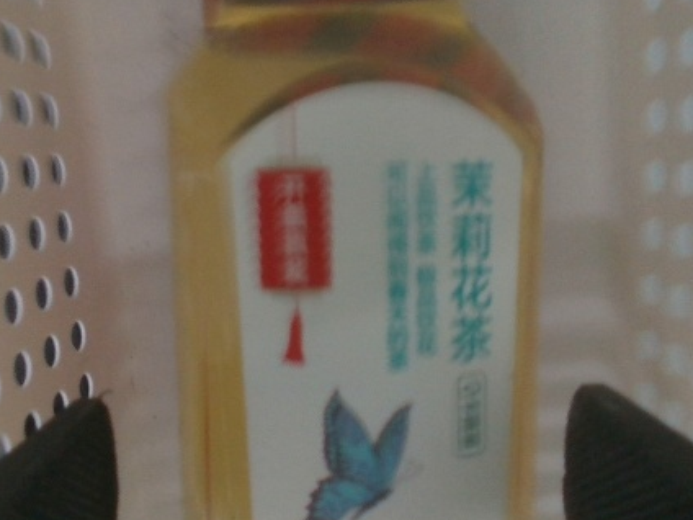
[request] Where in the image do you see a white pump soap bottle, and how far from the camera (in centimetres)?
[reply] This photo doesn't show any white pump soap bottle.
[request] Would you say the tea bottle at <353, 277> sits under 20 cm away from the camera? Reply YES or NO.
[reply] YES
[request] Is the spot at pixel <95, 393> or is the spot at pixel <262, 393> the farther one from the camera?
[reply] the spot at pixel <95, 393>
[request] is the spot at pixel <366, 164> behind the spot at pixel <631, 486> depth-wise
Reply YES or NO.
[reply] YES
